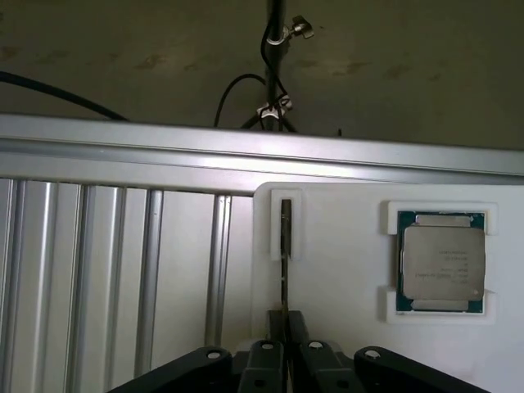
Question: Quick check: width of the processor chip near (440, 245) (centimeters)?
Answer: 4.4cm

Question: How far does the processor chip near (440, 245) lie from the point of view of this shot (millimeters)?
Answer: 165mm

